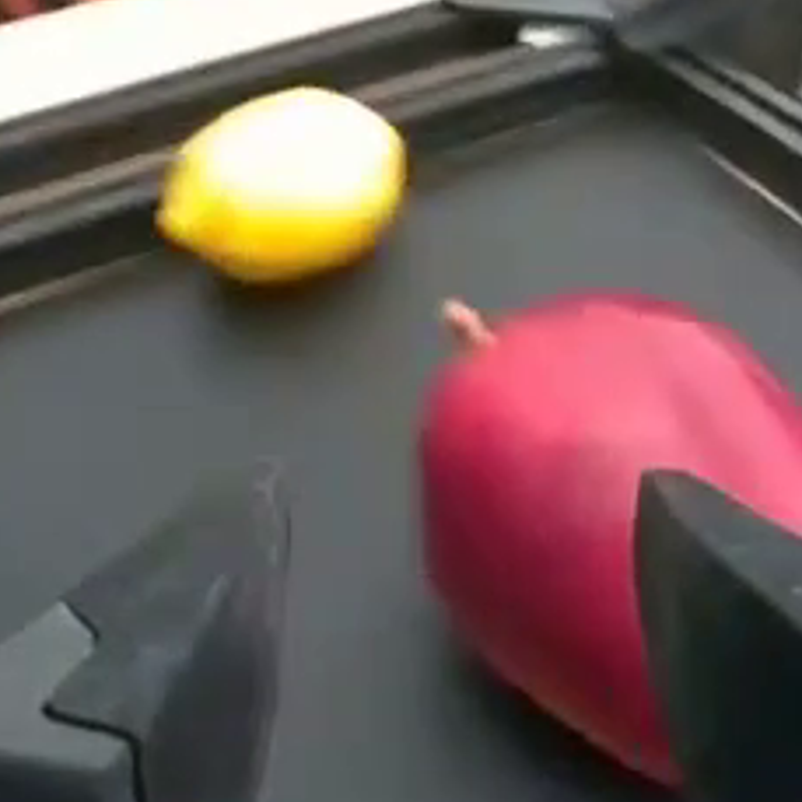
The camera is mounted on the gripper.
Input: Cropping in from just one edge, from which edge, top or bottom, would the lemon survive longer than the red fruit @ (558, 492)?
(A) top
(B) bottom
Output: (B)
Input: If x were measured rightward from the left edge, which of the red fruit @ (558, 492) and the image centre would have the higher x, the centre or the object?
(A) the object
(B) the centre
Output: (A)
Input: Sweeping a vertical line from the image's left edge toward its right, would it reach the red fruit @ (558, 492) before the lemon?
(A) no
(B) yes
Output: (A)
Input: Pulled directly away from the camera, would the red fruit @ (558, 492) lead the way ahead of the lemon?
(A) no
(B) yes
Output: (A)
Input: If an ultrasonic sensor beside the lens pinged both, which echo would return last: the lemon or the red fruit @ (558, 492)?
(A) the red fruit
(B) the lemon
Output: (B)
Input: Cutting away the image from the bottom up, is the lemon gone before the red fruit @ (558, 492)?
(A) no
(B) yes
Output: (A)
